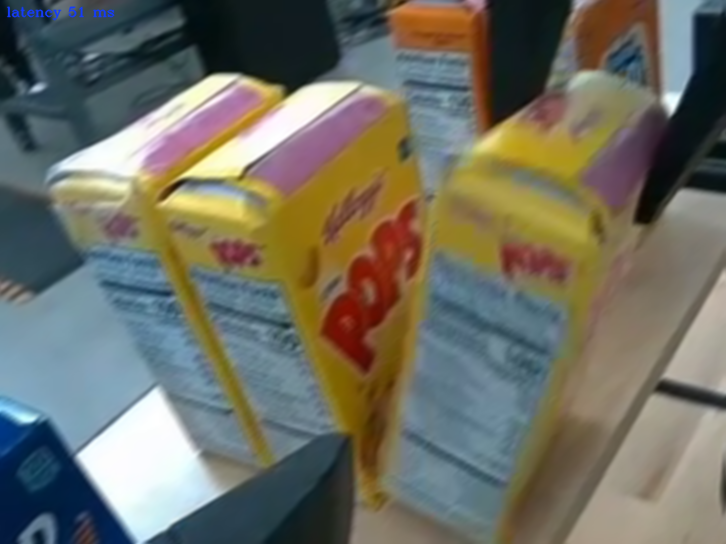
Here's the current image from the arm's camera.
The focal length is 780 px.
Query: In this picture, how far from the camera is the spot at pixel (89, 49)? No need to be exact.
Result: ~3.8 meters
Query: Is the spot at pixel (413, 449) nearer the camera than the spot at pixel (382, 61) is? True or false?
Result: True
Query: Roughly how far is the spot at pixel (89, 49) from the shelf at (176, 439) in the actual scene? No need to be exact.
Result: ~3.9 meters
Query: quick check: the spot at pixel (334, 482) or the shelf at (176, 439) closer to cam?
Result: The spot at pixel (334, 482)
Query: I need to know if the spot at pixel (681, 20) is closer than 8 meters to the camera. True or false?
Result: True
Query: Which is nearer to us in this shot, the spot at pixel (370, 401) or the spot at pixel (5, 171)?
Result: The spot at pixel (370, 401)
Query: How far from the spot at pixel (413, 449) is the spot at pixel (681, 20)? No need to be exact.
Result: ~3.6 meters
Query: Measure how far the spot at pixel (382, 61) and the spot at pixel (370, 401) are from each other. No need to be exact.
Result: ~3.7 meters
